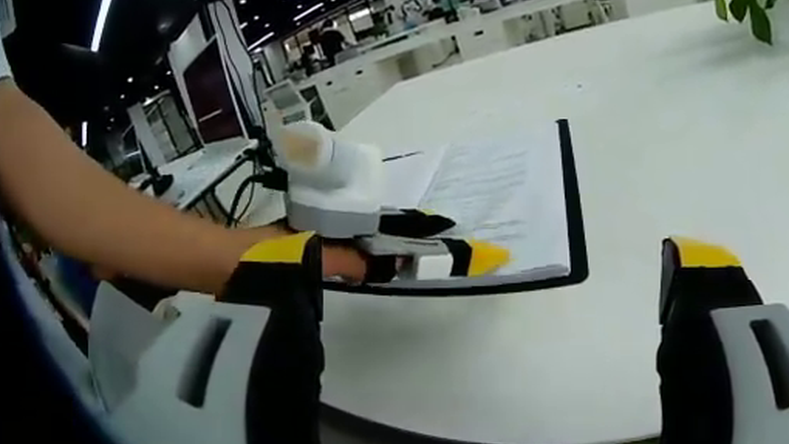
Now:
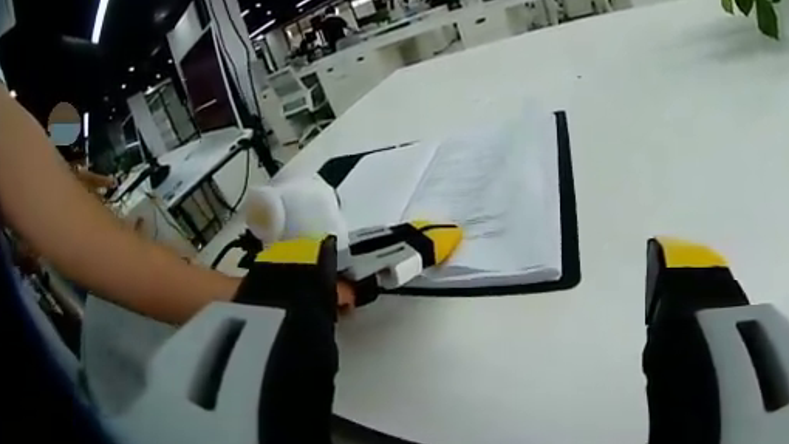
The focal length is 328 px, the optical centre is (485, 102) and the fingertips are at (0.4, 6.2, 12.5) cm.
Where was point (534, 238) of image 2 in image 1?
[542, 238]
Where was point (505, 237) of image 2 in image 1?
[514, 239]
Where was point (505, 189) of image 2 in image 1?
[512, 195]
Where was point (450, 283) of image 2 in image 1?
[462, 283]
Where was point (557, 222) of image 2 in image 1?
[564, 223]
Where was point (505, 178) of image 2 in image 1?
[511, 184]
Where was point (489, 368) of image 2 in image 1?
[503, 362]
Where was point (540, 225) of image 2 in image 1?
[547, 226]
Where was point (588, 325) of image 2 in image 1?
[598, 318]
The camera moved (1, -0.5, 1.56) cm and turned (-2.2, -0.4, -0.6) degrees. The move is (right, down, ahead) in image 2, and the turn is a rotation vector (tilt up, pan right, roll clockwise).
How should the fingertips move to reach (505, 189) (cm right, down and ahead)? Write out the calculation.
Same point in image 1: (512, 195)
Lens distortion: small
Without the rotation = (512, 195) rotated by (2.2, 0.4, 0.6) degrees = (513, 182)
Shift in x = 513 − 505 = 8 px, too small to triangulate
Depth by eye ≈ 35.3 cm
Right of the camera ≈ 2.2 cm
Down from the camera ≈ 9.6 cm
From the fingertips = (right, down, depth) − fingertips = (2.2, 9.6, 35.3) − (0.4, 6.2, 12.5) = (1.8, 3.4, 22.8) cm
Would the fingertips close on that exact spot? no
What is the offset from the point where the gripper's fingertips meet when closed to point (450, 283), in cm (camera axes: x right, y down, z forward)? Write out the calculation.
Same point in image 1: (462, 283)
Lens distortion: too large to triangulate
Depth by eye ≈ 25.6 cm
Right of the camera ≈ -3.0 cm
Down from the camera ≈ 16.0 cm
From the fingertips = (right, down, depth) − fingertips = (-3.0, 16.0, 25.6) − (0.4, 6.2, 12.5) = (-3.4, 9.8, 13.1) cm
Would the fingertips close on that exact spot? no
